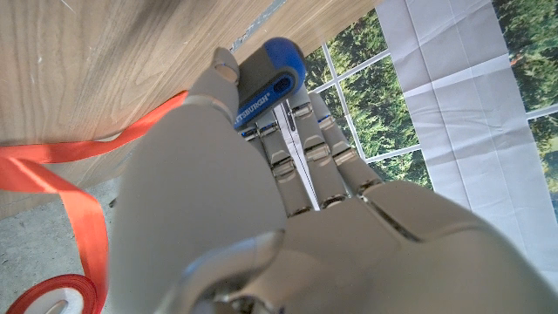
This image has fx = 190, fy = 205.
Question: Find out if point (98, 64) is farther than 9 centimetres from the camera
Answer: yes

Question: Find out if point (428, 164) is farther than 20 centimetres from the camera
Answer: yes

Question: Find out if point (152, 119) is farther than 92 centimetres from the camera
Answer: no

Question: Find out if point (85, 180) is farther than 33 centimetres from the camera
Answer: yes

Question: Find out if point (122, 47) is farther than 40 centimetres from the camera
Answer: no

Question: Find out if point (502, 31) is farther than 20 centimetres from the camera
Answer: yes

